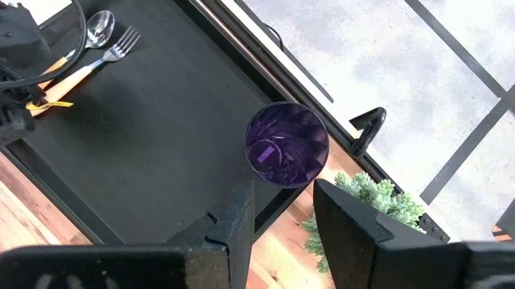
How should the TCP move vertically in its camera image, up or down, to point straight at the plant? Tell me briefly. The gripper should go down.
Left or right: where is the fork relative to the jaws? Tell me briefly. Looks like left.
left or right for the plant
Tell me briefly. Right, I think.
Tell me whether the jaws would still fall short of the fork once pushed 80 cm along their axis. no
